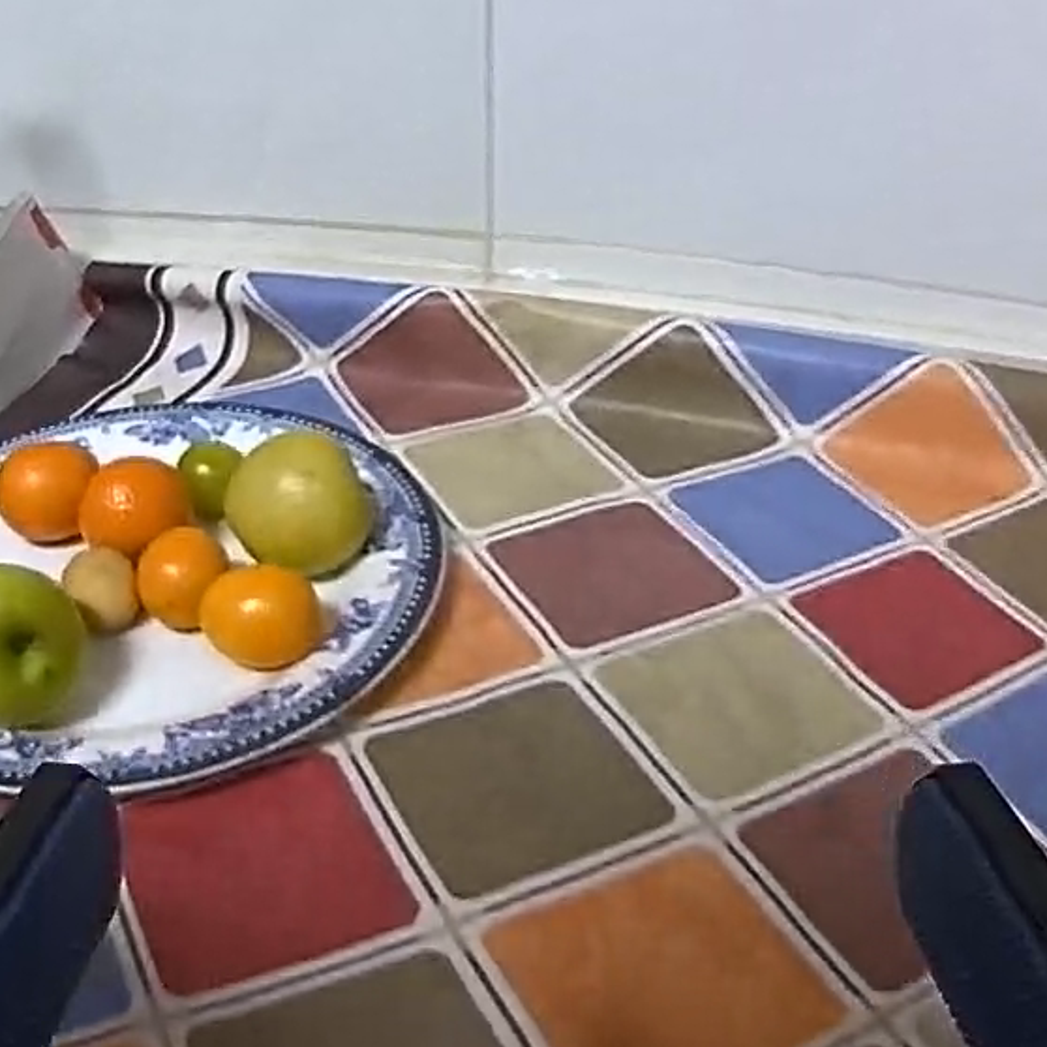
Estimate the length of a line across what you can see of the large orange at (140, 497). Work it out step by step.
Physical span: about 4.0 cm
Edge pixels: (81, 534), (179, 474)
Span in pixels = sqrt((179 - 81)^2 + (534 - 474)^2) = 115 px
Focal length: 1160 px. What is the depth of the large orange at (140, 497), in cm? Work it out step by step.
Depth = focal length * physical span / span in pixels = 1160 * 4.0 / 115 = 40.3 cm
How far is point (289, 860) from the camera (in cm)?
29.5
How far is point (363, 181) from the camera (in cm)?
52.2
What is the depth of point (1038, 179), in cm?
44.2
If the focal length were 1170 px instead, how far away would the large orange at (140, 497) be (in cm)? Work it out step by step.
Depth = focal length * physical span / span in pixels = 1170 * 4.0 / 115 = 40.7 cm
